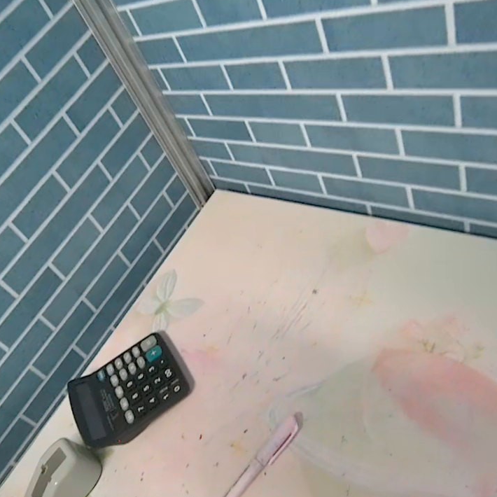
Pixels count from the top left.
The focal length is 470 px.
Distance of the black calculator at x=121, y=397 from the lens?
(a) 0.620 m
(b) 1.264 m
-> a
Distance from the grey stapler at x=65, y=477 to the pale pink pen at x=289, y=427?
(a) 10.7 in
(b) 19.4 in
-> a
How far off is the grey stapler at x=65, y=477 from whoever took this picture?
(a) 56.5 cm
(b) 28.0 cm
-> a
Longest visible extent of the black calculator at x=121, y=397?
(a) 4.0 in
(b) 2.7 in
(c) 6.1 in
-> c
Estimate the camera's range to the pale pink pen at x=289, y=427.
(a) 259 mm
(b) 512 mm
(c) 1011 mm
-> b
